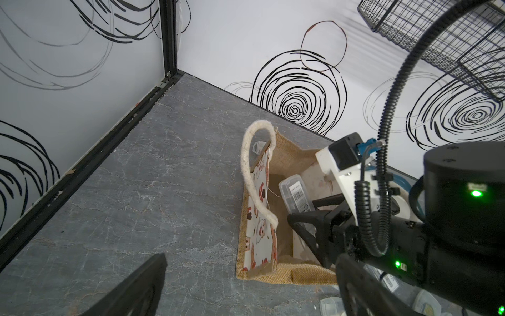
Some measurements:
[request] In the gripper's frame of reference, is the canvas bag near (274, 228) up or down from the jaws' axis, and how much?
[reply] down by 7.9 centimetres
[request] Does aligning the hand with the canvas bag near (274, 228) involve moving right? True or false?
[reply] true
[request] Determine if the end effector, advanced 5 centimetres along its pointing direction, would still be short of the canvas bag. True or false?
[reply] true
